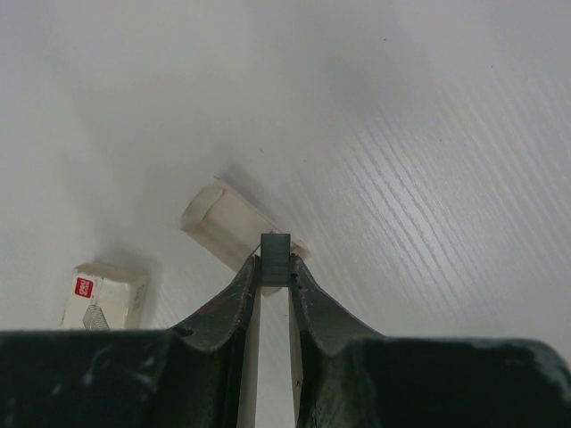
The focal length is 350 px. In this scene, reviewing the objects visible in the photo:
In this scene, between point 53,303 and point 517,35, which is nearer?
point 517,35

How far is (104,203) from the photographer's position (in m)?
0.176

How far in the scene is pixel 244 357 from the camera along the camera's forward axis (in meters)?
0.073

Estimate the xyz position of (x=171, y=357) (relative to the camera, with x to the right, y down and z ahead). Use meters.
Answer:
(-0.012, 0.015, 0.037)

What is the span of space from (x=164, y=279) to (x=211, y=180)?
0.183ft

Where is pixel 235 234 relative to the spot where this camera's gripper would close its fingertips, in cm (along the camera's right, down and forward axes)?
(-2.0, -1.2, 1.9)

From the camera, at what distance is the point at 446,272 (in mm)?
167

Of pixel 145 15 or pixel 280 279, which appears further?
pixel 145 15

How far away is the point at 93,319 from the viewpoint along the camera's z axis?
163 mm

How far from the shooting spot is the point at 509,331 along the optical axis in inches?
6.57

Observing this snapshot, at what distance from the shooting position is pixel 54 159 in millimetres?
177

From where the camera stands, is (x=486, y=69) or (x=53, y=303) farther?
(x=53, y=303)

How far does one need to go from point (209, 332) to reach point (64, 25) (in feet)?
0.593

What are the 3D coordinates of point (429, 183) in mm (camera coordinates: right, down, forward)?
(68, -16, 165)

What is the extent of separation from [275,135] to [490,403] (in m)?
0.151

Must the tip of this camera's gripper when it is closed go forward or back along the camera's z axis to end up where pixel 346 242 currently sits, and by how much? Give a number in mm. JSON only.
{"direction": "forward", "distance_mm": 20}

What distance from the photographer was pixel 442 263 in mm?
167

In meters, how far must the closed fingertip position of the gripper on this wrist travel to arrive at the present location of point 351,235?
0.042

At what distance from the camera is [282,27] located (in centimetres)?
16.5

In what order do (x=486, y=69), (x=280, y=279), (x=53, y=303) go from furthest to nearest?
1. (x=53, y=303)
2. (x=486, y=69)
3. (x=280, y=279)

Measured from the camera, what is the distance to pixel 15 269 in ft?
0.597

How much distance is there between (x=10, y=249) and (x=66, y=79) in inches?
3.66

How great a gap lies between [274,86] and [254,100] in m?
0.011

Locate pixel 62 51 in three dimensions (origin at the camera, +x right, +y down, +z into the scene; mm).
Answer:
(-112, -83, 173)

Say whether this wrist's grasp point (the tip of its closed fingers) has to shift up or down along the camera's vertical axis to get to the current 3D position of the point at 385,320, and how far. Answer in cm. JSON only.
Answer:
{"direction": "down", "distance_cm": 3.1}

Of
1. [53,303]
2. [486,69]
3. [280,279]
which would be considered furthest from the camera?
[53,303]

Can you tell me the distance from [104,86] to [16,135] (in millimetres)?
54
